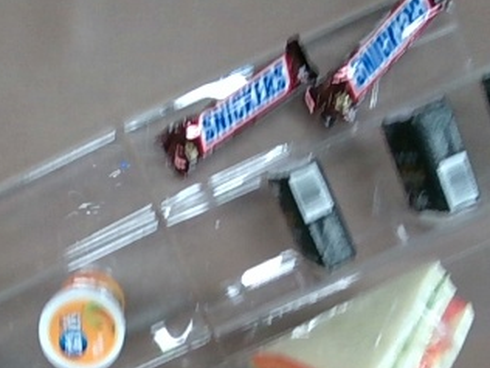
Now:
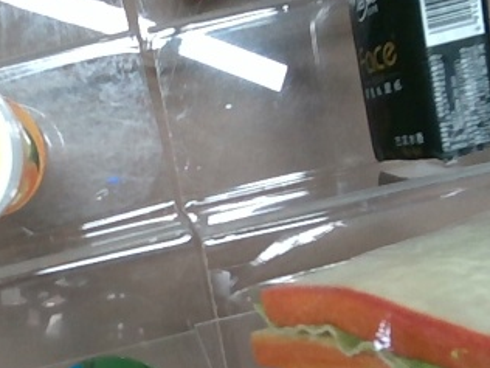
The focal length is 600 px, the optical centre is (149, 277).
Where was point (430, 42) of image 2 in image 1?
[308, 217]
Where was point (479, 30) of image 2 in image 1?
[331, 204]
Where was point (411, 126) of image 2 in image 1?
[312, 251]
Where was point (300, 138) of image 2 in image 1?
[266, 233]
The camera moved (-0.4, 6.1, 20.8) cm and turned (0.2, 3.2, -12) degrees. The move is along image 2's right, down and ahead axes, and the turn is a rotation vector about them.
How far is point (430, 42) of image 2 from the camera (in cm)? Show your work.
Match in image 1: (308, 217)
Lens distortion: small
With the camera's turn undone = (308, 217) rotated by (-0.2, -3.2, 12) degrees = (281, 250)
Disparity in y = 250 - 42 = 208 px
Pixels from centre = 250 - 277 = -27 px
Depth = (focal length × move down - pixels from centre × move ahead) / disparity = (600 × 6.1 - (-27) × 20.8) / 208 = (3660 - (-561.6)) / 208 = 4221.6 / 208 = 20.3 cm
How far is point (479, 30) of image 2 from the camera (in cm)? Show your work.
Match in image 1: (331, 204)
Lens distortion: small
With the camera's turn undone = (331, 204) rotated by (-0.2, -3.2, 12) degrees = (306, 243)
Disparity in y = 243 - 30 = 213 px
Pixels from centre = 243 - 277 = -34 px
Depth = (focal length × move down - pixels from centre × move ahead) / disparity = (600 × 6.1 - (-34) × 20.8) / 213 = (3660 - (-707.2)) / 213 = 4367.2 / 213 = 20.5 cm
